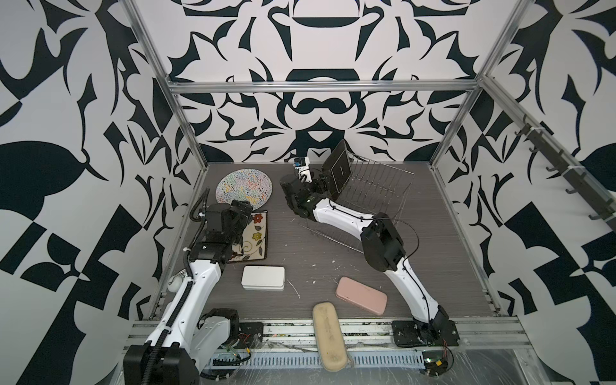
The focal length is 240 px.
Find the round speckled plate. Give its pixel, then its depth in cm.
(254, 186), 113.8 cm
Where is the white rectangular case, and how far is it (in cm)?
(256, 278), 83.1 cm
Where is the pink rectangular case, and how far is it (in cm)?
(373, 299), 80.2 cm
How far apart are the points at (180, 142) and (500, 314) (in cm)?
141.5
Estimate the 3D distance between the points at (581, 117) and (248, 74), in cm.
100.5
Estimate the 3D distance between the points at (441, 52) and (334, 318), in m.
0.986
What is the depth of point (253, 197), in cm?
109.6
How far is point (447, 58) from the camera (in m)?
0.902
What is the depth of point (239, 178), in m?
1.167
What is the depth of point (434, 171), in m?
1.284
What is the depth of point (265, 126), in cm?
112.5
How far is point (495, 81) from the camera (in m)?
0.885
